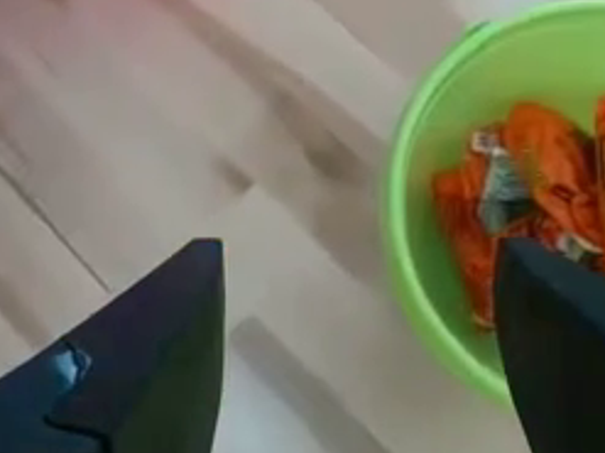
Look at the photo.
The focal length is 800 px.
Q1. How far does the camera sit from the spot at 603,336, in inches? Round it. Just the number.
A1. 3

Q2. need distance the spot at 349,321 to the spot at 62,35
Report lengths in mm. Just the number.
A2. 210

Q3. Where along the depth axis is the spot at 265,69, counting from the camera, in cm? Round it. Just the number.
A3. 40

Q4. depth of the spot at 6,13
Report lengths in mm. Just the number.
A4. 417

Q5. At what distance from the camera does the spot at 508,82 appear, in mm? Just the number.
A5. 317

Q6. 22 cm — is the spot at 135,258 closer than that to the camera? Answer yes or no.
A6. No

